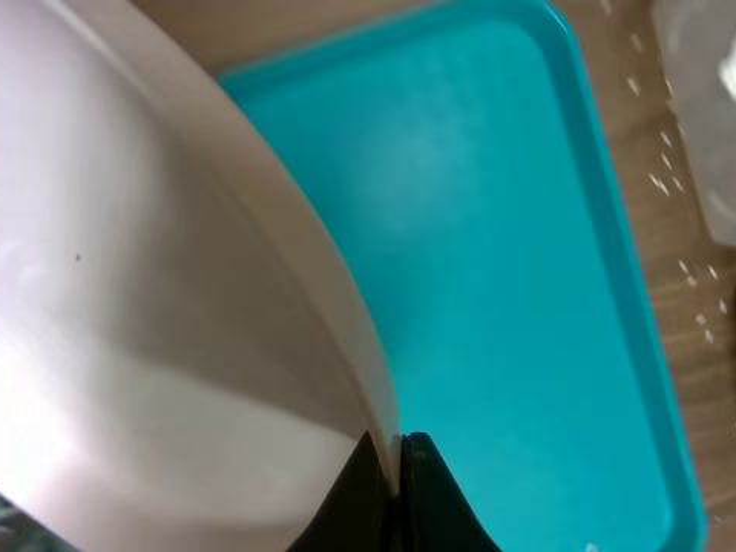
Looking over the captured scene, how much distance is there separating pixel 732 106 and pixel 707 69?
2.8cm

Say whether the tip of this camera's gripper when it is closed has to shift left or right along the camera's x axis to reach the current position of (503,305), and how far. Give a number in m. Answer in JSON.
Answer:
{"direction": "right", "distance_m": 0.083}

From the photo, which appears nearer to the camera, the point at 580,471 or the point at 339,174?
the point at 339,174

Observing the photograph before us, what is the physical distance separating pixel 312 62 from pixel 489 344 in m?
0.202

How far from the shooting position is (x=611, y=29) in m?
0.296

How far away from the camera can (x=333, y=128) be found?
297 mm

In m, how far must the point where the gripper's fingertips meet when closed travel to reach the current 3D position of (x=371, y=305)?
0.219

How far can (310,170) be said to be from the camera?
0.300 metres

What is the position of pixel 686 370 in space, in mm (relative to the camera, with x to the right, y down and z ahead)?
(221, 65, 330)

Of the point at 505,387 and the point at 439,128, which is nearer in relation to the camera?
the point at 439,128

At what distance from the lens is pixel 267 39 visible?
289 millimetres

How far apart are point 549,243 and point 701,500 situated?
0.688 feet

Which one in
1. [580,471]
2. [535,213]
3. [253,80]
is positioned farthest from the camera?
[580,471]

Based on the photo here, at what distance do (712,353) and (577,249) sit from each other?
4.98 inches

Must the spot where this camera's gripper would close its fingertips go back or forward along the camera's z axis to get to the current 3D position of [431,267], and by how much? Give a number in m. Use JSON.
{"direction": "forward", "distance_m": 0.216}

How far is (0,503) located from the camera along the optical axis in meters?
0.303

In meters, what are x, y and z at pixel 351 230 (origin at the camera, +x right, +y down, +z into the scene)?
(-0.009, -0.028, 0.306)

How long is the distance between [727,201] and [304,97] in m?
0.276

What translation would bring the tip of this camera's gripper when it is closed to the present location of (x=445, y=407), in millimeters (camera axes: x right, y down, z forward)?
(47, 52, 230)

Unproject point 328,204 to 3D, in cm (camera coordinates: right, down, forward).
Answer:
(-2.3, -4.3, 30.3)

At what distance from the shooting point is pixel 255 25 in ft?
0.945

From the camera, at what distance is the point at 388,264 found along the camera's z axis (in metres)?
0.310

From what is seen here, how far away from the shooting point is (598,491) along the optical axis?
1.107 ft

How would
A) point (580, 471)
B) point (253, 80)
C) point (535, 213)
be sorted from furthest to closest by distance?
point (580, 471) > point (535, 213) > point (253, 80)

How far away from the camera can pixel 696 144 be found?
304mm

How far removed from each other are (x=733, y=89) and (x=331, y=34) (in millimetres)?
249

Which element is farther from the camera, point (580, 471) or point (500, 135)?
point (580, 471)
